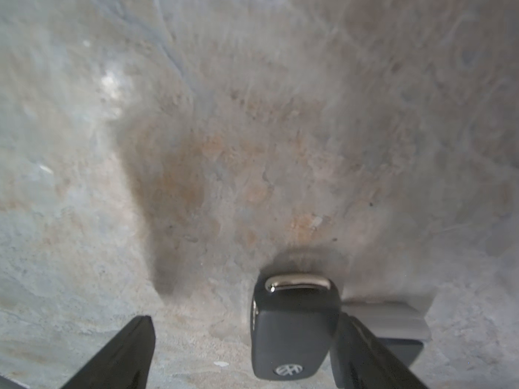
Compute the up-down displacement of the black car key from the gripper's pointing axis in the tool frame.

Up: 1.5 cm.

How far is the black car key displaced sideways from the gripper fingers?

Right: 1.7 cm.

